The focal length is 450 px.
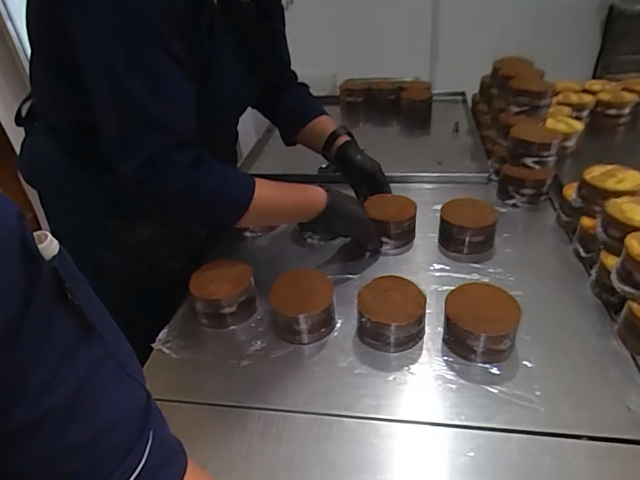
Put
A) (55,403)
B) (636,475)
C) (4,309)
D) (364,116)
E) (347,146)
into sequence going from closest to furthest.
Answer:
1. (4,309)
2. (55,403)
3. (636,475)
4. (347,146)
5. (364,116)

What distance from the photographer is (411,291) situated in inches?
25.73

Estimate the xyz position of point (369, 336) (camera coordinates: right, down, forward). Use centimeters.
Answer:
(7.1, 13.7, 63.9)

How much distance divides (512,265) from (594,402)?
0.872 feet

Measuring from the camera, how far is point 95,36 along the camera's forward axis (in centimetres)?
55.2

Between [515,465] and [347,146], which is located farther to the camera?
[347,146]

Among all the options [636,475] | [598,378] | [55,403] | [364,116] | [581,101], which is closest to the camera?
[55,403]

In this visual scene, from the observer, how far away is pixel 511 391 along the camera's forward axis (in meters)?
0.569

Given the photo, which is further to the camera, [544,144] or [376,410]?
[544,144]

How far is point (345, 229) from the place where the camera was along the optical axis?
767mm

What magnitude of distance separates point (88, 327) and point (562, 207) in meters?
0.817

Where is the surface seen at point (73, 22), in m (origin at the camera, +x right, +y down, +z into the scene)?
(-0.315, -0.278, 0.572)

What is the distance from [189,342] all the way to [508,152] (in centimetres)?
72.5

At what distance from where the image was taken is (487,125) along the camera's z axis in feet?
3.596

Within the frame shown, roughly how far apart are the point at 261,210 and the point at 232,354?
0.720 feet

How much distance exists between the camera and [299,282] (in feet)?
2.168

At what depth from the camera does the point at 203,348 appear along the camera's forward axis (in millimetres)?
660

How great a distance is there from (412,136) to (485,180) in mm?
332

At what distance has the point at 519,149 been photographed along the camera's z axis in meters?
0.910

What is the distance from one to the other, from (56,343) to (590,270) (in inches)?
28.84

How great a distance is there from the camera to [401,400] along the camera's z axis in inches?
22.38

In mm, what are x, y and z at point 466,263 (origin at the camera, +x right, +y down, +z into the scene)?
(254, 41, 780)

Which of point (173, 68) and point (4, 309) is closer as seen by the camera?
point (4, 309)
